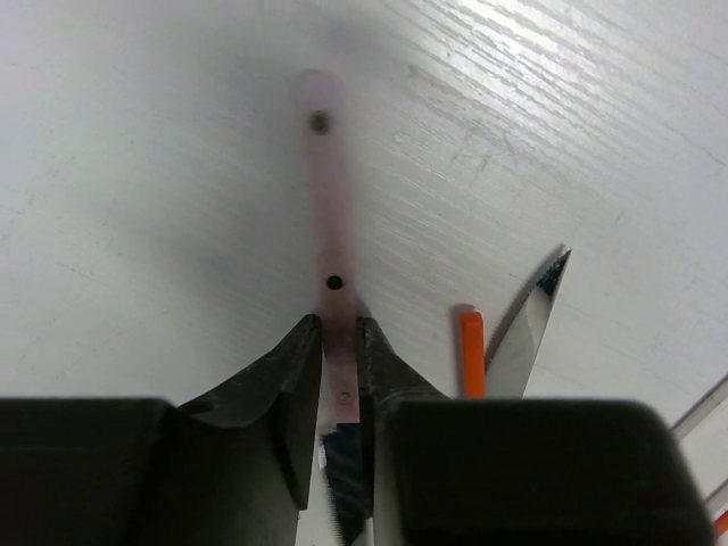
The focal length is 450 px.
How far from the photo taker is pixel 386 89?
0.380 feet

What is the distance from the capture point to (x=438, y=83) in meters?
0.115

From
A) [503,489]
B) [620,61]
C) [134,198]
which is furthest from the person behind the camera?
[134,198]

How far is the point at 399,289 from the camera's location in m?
0.143

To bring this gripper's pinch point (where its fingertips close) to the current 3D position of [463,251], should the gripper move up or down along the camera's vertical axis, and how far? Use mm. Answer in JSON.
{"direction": "up", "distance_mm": 24}

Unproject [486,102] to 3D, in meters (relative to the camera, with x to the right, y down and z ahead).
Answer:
(0.034, -0.046, 0.116)

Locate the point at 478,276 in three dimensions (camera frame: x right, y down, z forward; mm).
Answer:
(38, 0, 140)

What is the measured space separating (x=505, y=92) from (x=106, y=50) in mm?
104

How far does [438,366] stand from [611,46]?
106 millimetres

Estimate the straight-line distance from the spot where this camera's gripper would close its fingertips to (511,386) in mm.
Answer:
66

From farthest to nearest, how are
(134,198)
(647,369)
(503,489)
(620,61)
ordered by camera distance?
(647,369) > (134,198) > (620,61) > (503,489)

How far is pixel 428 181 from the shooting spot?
12.6 centimetres

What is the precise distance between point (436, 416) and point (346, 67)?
0.103 metres

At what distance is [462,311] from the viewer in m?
0.145

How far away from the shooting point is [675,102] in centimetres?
11.5

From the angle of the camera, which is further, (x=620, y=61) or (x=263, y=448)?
(x=620, y=61)

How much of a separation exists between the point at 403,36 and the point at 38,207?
11.7 cm

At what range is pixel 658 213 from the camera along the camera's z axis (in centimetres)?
12.9

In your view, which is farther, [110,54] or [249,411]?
[110,54]

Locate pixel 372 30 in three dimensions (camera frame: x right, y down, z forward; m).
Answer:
(0.004, -0.061, 0.110)

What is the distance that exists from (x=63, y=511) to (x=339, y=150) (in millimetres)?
108

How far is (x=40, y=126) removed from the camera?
0.123 metres

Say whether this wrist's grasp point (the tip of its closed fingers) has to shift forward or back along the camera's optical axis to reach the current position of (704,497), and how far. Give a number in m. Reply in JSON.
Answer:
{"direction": "forward", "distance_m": 0.034}

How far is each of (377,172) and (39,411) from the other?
10.4 cm

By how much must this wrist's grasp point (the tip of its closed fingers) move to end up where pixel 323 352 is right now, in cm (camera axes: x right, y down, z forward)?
(-0.6, 0.9, 0.3)

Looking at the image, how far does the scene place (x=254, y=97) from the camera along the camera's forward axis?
11.8 cm
